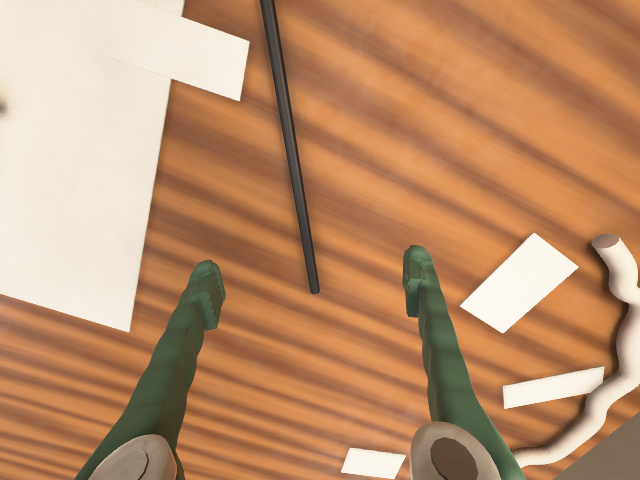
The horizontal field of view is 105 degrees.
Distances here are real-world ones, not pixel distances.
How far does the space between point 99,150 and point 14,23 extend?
0.373 feet

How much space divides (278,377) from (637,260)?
48.4 centimetres

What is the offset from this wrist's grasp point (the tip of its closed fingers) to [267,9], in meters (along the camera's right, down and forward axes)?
(-0.038, -0.216, 0.032)

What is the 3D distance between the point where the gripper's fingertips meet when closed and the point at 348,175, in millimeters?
134

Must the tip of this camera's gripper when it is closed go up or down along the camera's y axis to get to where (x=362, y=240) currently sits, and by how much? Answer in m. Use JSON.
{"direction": "up", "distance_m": 0.022}

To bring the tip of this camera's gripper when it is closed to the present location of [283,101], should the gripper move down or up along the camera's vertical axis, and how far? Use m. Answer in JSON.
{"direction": "up", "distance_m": 0.152}

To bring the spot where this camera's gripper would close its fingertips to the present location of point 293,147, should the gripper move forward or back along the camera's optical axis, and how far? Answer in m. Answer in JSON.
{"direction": "forward", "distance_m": 0.070}

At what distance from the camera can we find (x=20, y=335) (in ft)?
1.133

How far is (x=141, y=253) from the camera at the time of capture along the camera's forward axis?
297mm

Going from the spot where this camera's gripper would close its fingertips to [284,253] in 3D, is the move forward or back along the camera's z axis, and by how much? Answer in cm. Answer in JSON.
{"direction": "forward", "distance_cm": 12.3}

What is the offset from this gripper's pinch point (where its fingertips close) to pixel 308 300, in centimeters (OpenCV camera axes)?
(-0.9, 5.5, 14.6)

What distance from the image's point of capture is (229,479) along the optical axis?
46.0 cm

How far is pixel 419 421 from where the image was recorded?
1.315 feet

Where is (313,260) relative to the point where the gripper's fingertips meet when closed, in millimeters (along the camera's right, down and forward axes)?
(-2, 1, 114)

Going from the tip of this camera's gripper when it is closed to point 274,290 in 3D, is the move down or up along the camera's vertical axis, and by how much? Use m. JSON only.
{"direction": "down", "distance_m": 0.041}

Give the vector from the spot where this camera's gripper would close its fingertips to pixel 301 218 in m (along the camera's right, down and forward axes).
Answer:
(-0.014, -0.047, 0.095)

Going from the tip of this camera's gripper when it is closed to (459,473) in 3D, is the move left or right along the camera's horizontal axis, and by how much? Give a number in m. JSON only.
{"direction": "right", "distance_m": 0.036}

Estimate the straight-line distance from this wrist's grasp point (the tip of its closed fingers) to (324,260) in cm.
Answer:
12.6

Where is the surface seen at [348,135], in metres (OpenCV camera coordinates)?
(0.029, -0.106, 0.252)

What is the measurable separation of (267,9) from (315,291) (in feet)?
0.904
